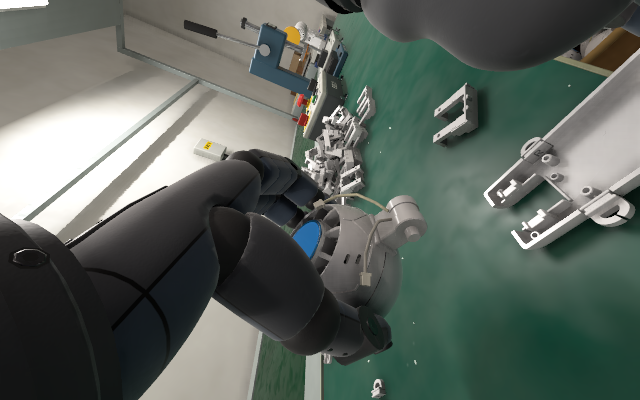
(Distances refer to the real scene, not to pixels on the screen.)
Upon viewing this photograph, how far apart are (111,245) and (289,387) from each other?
439 mm

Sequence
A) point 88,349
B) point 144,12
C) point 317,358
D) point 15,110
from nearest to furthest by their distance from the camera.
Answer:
point 88,349
point 317,358
point 15,110
point 144,12

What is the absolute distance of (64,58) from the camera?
1384mm

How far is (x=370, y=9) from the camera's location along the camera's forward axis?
10.6 centimetres

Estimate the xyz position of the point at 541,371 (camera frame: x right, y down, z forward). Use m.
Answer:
(0.096, 0.074, 0.112)

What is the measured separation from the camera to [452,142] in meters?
0.212

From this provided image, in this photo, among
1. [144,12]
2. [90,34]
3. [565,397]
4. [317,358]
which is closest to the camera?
[565,397]

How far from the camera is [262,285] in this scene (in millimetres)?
70

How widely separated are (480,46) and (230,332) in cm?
85.8

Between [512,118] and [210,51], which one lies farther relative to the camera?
[210,51]

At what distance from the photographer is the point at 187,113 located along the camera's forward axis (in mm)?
1469

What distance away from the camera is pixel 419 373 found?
17.2 centimetres

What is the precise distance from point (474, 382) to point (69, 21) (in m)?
1.789

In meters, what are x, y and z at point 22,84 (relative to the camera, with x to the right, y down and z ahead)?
(-1.294, -0.503, 1.128)

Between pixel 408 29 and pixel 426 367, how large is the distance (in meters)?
0.190

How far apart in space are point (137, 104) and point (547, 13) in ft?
5.553

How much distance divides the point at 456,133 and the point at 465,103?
0.022m

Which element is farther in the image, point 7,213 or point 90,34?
point 90,34

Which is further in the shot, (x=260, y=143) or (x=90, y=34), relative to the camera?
(x=90, y=34)

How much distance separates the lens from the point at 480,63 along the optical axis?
76 mm

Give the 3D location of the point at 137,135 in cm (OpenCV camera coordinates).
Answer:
(-83.2, -29.4, 118.3)

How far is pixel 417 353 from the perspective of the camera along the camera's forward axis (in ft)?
0.588

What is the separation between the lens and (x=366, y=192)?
13.48 inches
